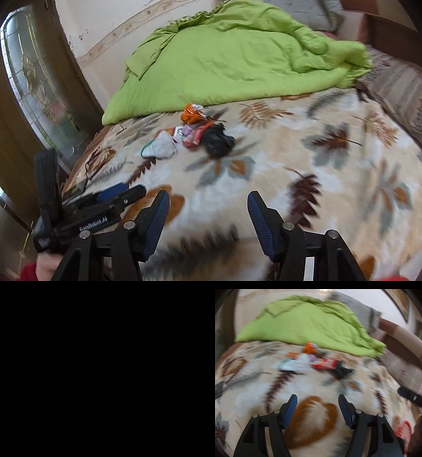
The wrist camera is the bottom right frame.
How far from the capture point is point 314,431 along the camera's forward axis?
0.454ft

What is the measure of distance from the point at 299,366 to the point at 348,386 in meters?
0.18

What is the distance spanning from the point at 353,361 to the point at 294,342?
0.36m

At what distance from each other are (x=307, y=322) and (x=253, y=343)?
38.4cm

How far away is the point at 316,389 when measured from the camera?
23.6 centimetres

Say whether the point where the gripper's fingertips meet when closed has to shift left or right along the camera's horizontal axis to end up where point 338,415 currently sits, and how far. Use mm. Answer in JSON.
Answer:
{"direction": "right", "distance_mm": 51}

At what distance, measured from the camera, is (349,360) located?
16.80 inches

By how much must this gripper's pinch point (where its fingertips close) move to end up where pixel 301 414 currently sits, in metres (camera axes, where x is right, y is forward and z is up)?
(-0.039, 0.033, -0.056)

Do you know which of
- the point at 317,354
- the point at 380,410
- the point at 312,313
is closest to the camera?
the point at 380,410

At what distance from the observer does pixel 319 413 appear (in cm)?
17.5

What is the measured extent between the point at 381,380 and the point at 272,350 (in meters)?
0.63

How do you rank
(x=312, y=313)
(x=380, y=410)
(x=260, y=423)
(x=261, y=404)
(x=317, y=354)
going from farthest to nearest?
(x=312, y=313), (x=317, y=354), (x=380, y=410), (x=261, y=404), (x=260, y=423)

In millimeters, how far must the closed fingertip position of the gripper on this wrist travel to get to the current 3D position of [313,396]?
87

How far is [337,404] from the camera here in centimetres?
20.6

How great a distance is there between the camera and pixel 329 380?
27.4 cm

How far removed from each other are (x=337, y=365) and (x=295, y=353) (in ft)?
0.59

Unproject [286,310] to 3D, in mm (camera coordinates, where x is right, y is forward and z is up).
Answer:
(-215, 385, 443)

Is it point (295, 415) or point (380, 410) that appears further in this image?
point (380, 410)

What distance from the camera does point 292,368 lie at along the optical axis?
240 millimetres

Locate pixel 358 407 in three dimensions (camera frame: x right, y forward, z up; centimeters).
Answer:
(12.3, 20.5, -9.7)

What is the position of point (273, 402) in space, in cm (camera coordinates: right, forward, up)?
(-10.9, 16.5, -6.6)

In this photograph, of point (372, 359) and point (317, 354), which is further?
point (372, 359)

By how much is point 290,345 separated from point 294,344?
0.102 ft

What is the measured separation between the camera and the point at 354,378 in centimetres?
31.0

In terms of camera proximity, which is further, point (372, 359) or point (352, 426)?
point (372, 359)

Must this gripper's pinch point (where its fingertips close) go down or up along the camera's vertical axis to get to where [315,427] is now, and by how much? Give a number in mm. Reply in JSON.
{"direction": "down", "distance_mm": 79}

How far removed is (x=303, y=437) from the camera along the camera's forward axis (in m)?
0.12
